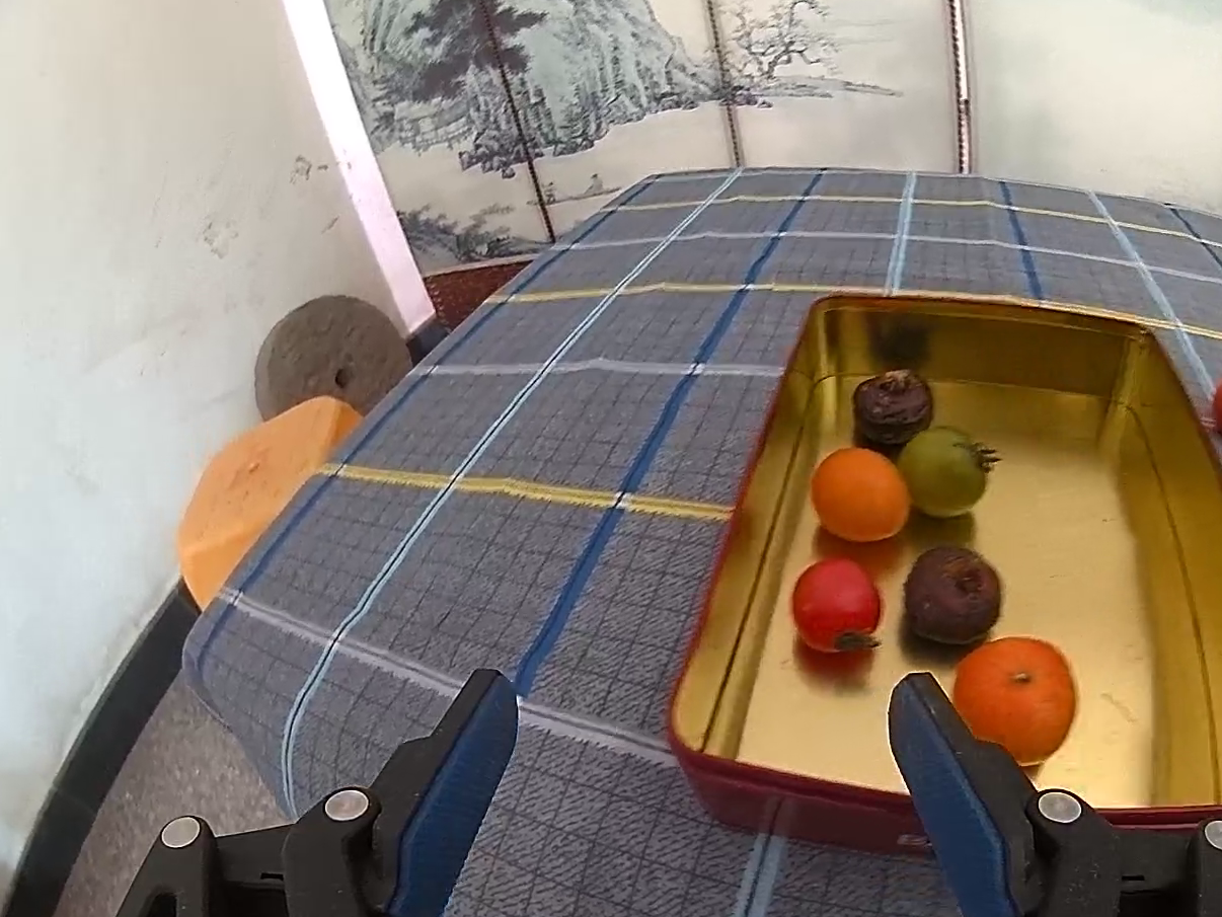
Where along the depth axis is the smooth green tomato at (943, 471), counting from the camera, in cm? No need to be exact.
22 cm
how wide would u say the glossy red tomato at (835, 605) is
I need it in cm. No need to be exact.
3 cm
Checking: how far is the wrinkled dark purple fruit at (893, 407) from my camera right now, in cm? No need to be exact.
26 cm
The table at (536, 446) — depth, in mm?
325 mm
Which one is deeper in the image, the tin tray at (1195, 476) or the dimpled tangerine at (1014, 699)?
the tin tray
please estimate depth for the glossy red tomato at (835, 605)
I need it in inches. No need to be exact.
7 in
